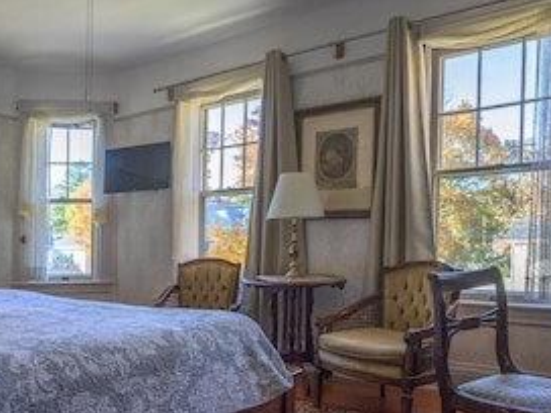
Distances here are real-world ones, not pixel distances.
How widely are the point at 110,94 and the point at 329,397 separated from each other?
3611 mm

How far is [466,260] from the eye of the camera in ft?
11.7

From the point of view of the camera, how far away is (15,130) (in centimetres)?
505

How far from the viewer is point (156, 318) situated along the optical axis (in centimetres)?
192

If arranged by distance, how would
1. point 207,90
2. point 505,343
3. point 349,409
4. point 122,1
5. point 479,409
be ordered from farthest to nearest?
point 207,90 → point 122,1 → point 349,409 → point 505,343 → point 479,409

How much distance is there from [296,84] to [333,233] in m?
1.17

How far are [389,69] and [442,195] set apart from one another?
0.88 meters

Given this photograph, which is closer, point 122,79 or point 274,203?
point 274,203

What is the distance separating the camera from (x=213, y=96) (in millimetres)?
4700

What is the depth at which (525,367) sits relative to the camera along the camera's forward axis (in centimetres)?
327

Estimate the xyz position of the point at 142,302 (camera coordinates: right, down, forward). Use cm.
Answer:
(-129, 94, 501)

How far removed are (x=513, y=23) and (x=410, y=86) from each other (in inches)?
25.0

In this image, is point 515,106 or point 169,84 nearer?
point 515,106

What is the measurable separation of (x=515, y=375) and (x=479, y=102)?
2012 mm

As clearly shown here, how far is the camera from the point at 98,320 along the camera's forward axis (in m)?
1.84

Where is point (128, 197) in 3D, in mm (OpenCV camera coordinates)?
(-1454, -71, 5176)

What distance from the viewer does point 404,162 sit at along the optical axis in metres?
3.60

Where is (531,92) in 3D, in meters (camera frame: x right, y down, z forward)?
(1.48, -0.65, 3.48)

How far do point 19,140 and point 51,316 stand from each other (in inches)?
146

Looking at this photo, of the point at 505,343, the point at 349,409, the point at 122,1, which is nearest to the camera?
the point at 505,343

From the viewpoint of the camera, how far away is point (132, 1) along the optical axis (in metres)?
3.93

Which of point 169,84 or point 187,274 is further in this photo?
point 169,84

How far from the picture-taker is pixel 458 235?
361cm
